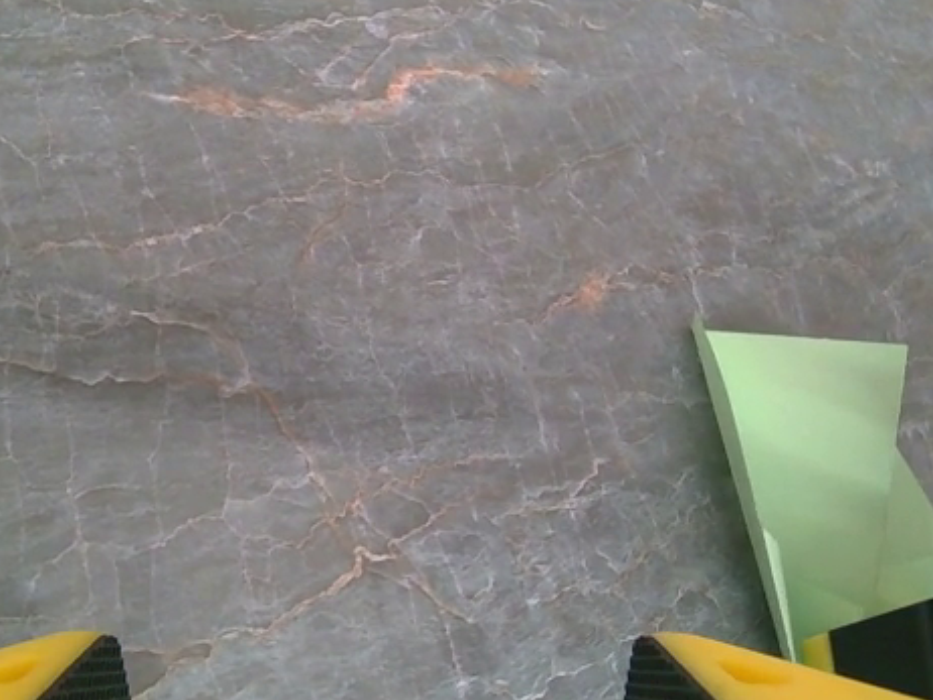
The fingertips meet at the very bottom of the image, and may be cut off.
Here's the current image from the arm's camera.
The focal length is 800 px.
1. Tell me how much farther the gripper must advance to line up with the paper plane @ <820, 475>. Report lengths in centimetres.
21.2 cm
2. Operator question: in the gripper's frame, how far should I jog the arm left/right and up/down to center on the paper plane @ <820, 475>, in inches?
right: 7.3 in and down: 4.3 in
